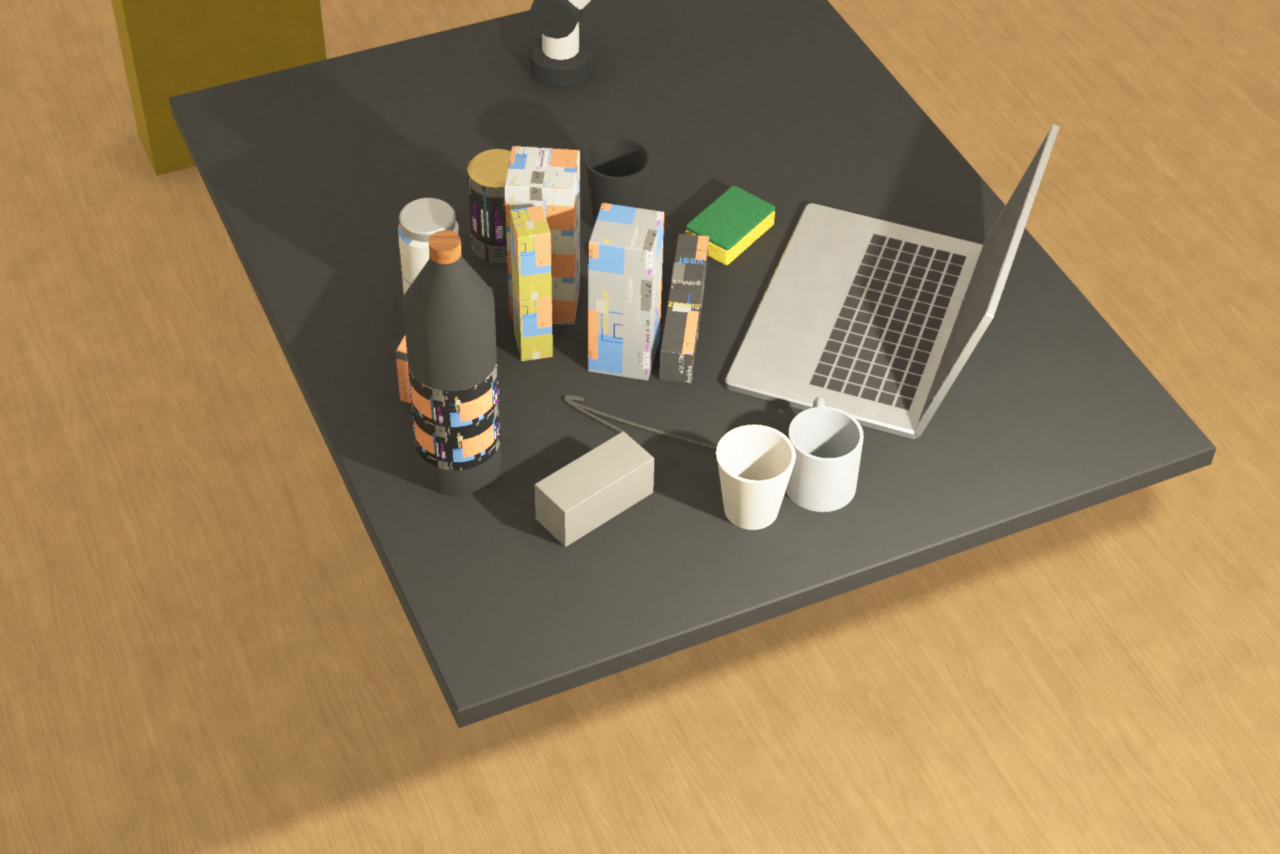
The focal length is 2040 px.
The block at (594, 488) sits 2.04 metres from the camera.
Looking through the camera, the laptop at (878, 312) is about 2.28 metres away.
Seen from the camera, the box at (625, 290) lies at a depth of 2.13 metres.
